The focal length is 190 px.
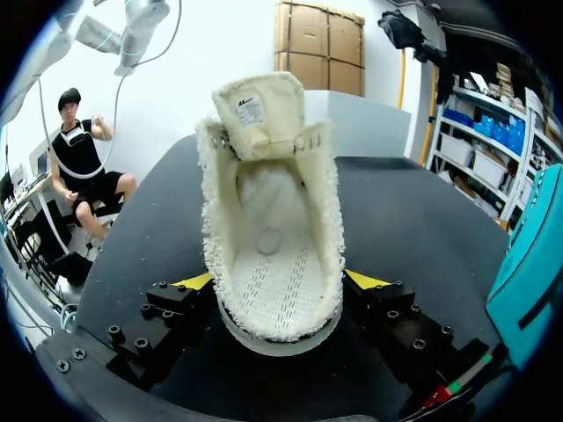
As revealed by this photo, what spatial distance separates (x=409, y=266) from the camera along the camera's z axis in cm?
13.7

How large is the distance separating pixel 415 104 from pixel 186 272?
2.346m

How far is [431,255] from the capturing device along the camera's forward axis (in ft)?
0.477

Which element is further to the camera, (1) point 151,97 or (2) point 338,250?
(1) point 151,97

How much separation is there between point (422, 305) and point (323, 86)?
5.139 feet

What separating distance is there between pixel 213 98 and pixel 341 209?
0.581ft

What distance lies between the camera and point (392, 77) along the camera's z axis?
4.271ft

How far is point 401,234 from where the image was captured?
0.176m

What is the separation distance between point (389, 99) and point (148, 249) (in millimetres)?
2130

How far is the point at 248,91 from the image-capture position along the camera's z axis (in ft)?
0.319

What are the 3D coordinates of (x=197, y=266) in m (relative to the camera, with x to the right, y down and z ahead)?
(-0.069, 0.046, 0.133)

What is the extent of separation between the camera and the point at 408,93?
1.448 metres

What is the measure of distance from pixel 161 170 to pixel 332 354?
15.05 inches

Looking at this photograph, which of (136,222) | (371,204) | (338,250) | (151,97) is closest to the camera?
(338,250)

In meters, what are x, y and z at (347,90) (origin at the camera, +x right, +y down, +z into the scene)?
(0.551, -1.028, 1.303)

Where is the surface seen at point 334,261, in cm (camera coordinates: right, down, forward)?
(2.6, 2.7, 8.9)

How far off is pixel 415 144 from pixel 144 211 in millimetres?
2392

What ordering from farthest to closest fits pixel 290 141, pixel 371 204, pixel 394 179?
pixel 394 179 → pixel 371 204 → pixel 290 141

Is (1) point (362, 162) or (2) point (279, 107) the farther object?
(1) point (362, 162)

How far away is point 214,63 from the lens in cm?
104.3

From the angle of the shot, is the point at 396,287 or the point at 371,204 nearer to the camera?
the point at 396,287

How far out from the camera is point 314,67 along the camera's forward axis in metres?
1.135

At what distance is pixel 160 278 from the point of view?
0.386ft
